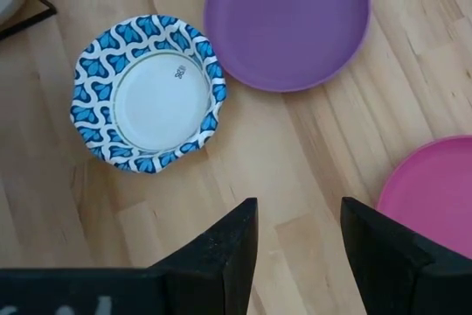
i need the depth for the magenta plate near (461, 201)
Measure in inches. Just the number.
12.3

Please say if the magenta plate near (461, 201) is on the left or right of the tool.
right

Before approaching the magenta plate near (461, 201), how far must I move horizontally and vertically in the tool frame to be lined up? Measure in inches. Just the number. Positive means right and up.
(7.6, -3.8)

